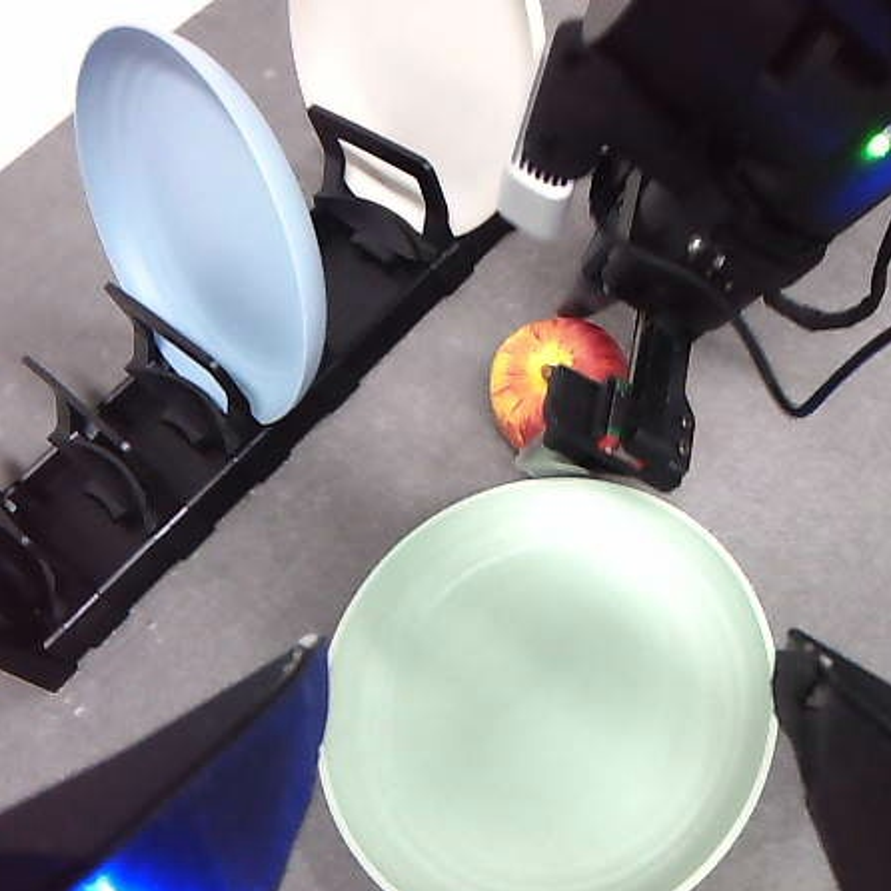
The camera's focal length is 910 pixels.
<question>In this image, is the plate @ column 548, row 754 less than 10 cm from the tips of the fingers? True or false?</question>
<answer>False</answer>
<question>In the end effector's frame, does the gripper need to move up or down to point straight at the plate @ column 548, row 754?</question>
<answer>Down</answer>
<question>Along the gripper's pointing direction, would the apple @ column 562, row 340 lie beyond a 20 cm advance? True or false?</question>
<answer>True</answer>
